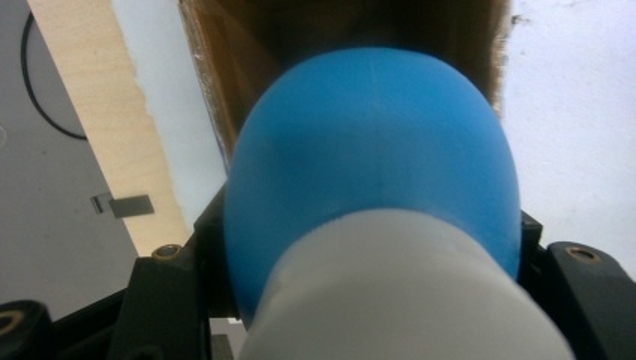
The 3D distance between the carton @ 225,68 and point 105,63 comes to 22.9 cm.
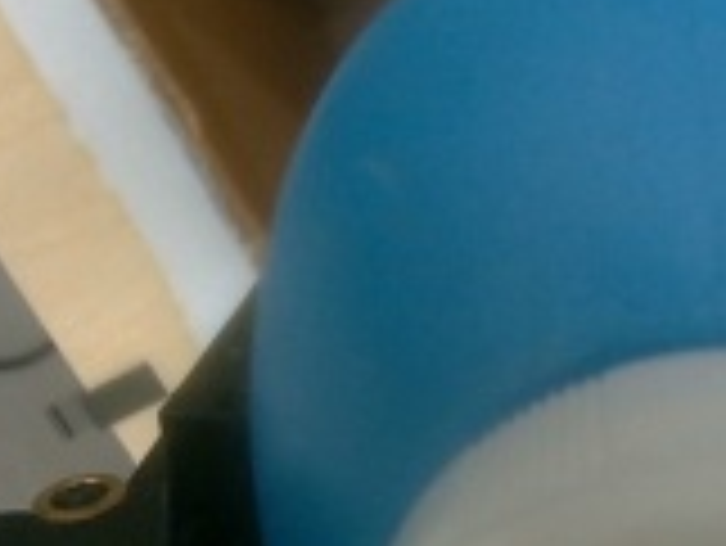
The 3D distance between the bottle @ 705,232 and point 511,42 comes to 2.3 cm.
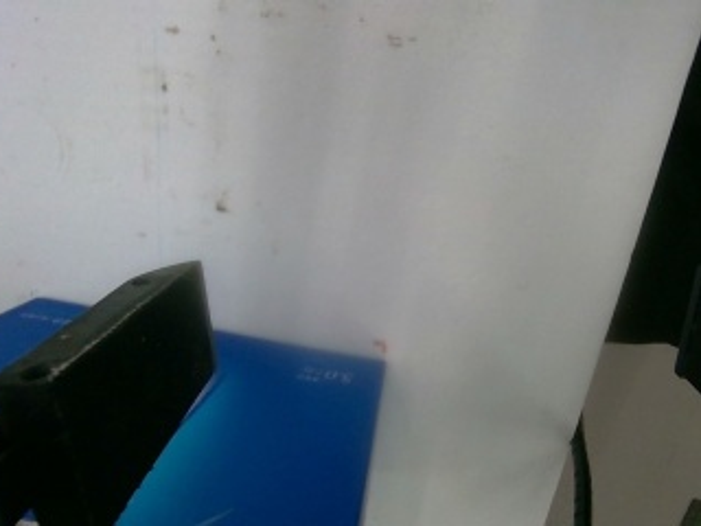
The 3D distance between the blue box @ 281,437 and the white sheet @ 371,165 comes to 15.9 cm.
